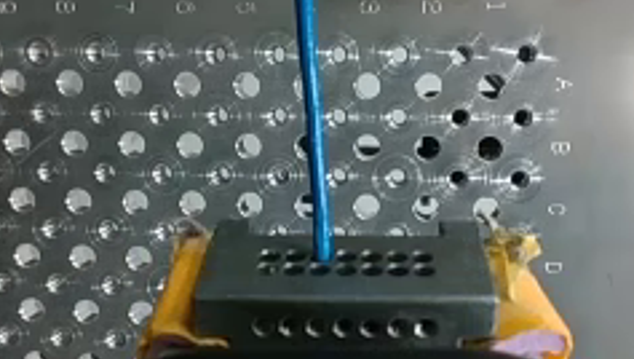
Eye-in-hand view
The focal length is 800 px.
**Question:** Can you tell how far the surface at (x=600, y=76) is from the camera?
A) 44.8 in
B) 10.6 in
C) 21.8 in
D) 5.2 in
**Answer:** B

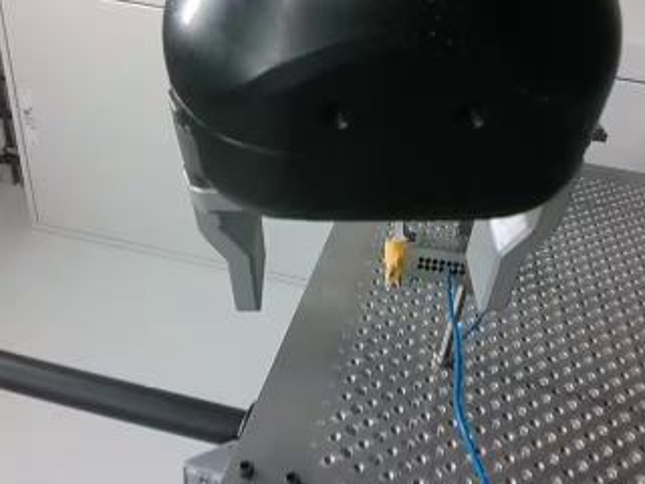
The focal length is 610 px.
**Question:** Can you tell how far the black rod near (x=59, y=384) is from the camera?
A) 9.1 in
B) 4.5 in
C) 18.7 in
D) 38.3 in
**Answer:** C

